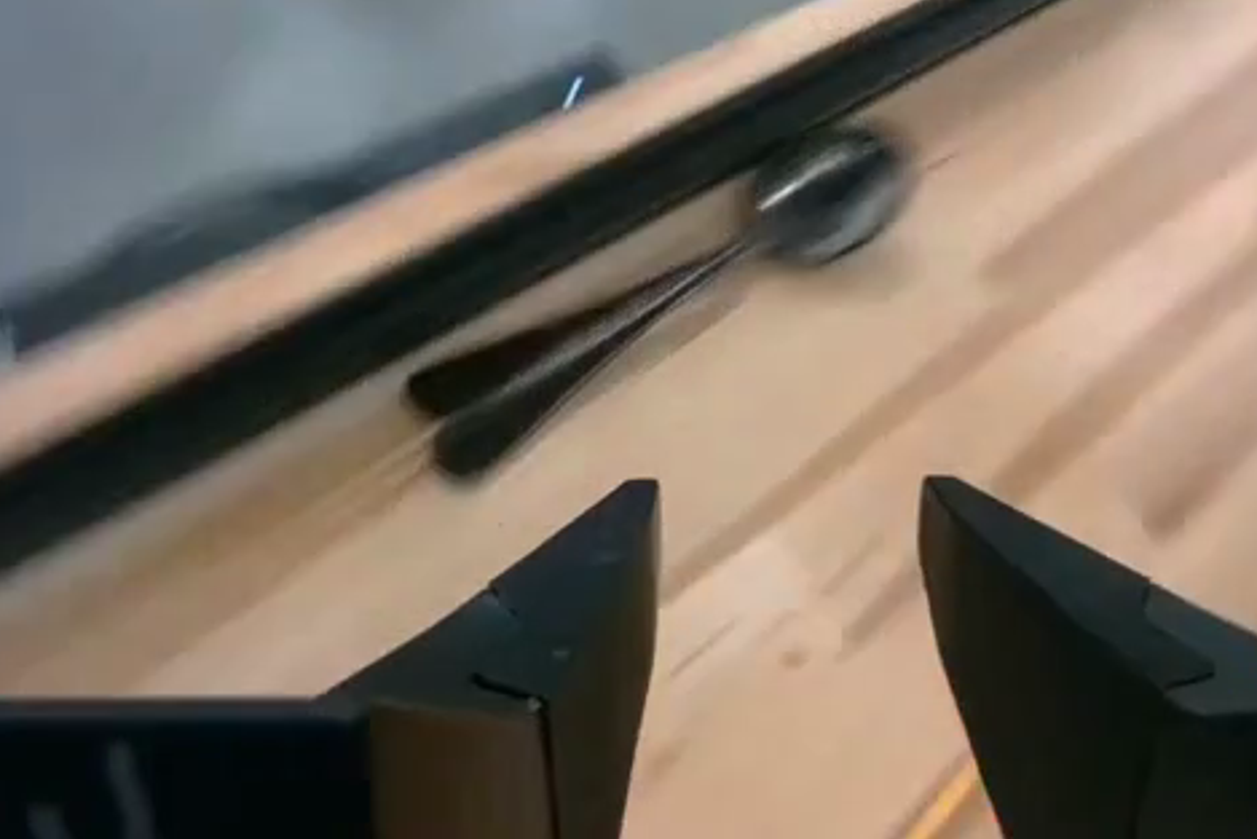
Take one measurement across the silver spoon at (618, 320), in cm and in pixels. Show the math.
Actual span: about 16.4 cm
Edge pixels: (441, 427), (898, 152)
Apparent span = sqrt((898 - 441)^2 + (427 - 152)^2) = 533 px
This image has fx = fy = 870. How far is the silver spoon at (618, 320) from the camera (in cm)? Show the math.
Distance = focal length * actual span / apparent span = 870 * 16.4 / 533 = 26.8 cm
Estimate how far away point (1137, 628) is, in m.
0.067
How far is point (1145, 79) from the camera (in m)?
0.352
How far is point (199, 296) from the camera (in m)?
0.212
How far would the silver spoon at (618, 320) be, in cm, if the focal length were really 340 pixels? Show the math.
Distance = focal length * actual span / apparent span = 340 * 16.4 / 533 = 10.5 cm
